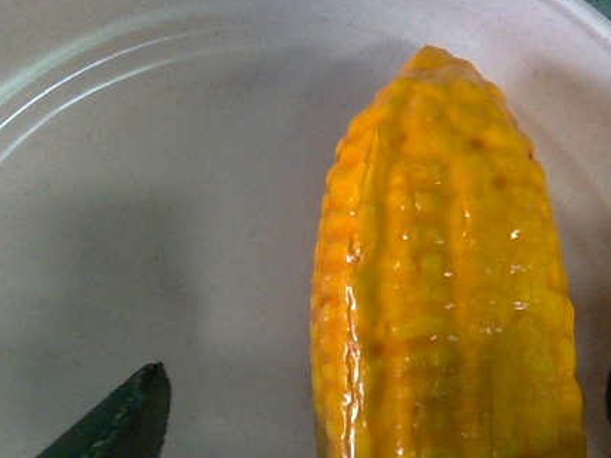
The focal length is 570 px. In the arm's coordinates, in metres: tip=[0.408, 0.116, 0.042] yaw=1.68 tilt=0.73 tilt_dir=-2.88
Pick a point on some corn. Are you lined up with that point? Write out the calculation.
Corn: pixel (446, 327)
Where the gripper would land if lowered straight down: (369, 375)
Offset right in the picture ≈ 0.012 m
Offset up in the picture ≈ 0.007 m
Picture right, in the arm's axes = (cos(yaw), sin(yaw)) = (cos(1.68), sin(1.68)) = (-0.109, 0.994)
Picture up, in the arm's axes = (-sin(yaw), cos(yaw)) = (-0.994, -0.109)
Move = offset right × picture right + offset up × picture up = 0.012 × (-0.109, 0.994) + 0.007 × (-0.994, -0.109) = (-0.008, 0.011) m
New position = tip + move = (0.408, 0.116) + (-0.008, 0.011) = (0.400, 0.127) m
Length of the move = √((-0.008)² + 0.011²) = 0.014 m
Lined up (within 0.02 m)? 0.014 < 0.02, so yes
